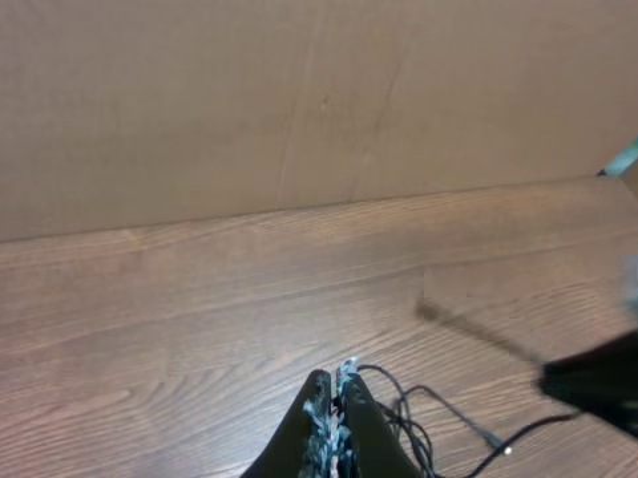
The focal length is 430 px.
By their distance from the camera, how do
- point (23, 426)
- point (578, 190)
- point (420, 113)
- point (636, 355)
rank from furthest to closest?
1. point (578, 190)
2. point (420, 113)
3. point (23, 426)
4. point (636, 355)

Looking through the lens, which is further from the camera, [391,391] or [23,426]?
[391,391]

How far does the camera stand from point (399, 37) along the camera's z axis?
21.99 inches

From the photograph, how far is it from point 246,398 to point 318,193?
0.363 metres

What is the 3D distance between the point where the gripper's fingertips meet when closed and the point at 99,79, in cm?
51.4

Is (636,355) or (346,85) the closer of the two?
(636,355)

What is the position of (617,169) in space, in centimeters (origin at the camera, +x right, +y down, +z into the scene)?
(75.4, -17.6, 104.5)

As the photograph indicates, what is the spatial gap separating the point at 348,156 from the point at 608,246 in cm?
61.4

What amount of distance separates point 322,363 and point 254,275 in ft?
0.571

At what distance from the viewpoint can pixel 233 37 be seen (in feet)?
1.631

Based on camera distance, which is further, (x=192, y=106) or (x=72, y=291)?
(x=72, y=291)

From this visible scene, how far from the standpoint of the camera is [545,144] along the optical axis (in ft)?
2.805

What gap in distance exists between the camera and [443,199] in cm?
87.3

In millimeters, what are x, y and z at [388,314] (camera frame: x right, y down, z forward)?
(113, 121, 692)

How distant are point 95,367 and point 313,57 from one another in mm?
484

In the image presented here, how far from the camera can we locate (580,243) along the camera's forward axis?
0.877 meters

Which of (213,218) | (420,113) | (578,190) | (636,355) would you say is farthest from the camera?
(578,190)

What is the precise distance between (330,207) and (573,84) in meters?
0.482

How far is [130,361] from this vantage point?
0.578 meters

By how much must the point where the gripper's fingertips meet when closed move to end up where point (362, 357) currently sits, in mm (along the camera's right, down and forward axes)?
(61, 143, 545)

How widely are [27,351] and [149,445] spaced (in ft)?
0.659

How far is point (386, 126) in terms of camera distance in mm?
684

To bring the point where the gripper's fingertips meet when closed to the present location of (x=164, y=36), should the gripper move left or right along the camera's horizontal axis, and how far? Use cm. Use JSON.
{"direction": "left", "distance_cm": 17.1}

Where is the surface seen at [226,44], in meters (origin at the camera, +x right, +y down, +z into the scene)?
(-0.105, -0.224, 0.500)

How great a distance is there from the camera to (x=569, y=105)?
30.59 inches

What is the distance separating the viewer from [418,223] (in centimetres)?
82.2

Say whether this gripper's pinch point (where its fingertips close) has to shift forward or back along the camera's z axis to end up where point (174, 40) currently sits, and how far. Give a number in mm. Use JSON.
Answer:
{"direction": "forward", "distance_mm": 385}
